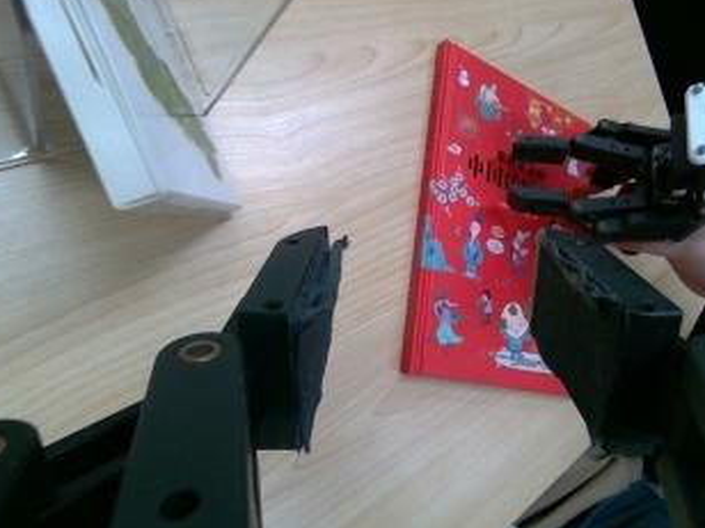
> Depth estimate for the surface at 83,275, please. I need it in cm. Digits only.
24.1
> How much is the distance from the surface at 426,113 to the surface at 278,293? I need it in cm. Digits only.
30.8
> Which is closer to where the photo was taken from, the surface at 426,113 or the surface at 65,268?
surface at 65,268
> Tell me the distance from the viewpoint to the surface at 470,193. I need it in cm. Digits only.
35.6
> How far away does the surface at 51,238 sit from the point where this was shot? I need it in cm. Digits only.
23.7
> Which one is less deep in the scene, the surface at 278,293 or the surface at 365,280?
surface at 278,293
